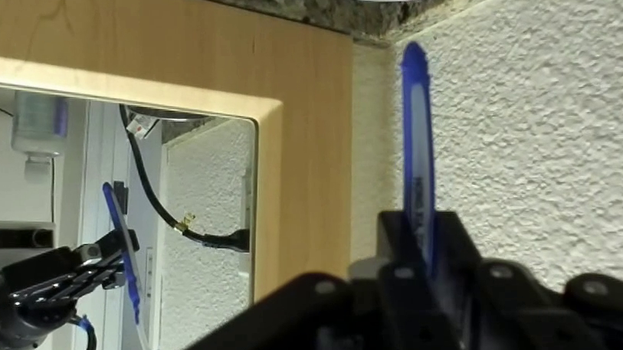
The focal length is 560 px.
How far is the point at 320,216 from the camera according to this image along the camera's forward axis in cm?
35.6

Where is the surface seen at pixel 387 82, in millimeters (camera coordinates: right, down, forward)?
(57, -69, 419)

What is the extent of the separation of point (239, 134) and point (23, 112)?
23.3 centimetres

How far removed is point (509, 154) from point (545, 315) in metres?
0.233

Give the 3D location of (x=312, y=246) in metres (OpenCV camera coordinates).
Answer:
(0.001, 0.045, 0.351)

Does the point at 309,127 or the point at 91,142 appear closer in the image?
the point at 309,127

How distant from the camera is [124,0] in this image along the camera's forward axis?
0.317 m

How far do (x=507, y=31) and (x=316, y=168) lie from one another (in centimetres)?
14.3

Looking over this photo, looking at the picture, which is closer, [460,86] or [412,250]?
[412,250]

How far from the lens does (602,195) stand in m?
0.272

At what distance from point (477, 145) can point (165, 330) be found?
0.628 metres

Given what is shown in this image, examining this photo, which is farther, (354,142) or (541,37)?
(354,142)

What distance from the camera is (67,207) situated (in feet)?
5.345

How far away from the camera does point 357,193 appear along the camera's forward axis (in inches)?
15.79

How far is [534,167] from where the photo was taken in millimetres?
306

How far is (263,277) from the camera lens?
0.342m

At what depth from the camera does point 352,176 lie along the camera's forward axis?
1.318ft
